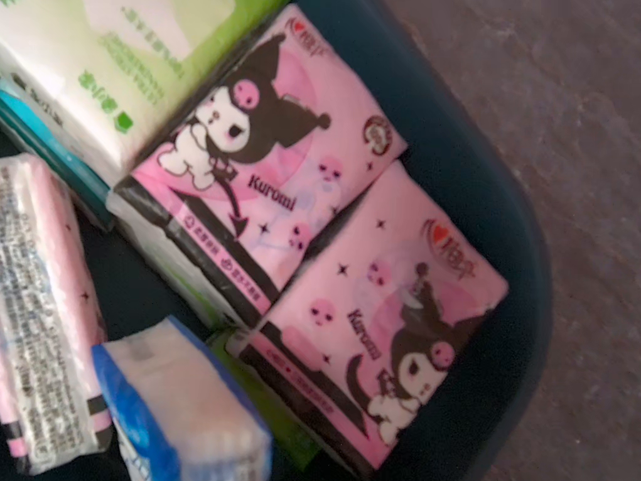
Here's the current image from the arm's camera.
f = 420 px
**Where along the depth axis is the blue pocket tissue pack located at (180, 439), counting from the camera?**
6.5 cm

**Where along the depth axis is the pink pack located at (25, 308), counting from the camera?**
8.9 cm

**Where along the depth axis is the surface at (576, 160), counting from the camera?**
26.4 cm

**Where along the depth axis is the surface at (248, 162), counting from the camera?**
11.6 cm

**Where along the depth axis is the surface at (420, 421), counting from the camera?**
14.9 cm

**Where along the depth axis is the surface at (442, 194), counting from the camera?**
15.6 cm

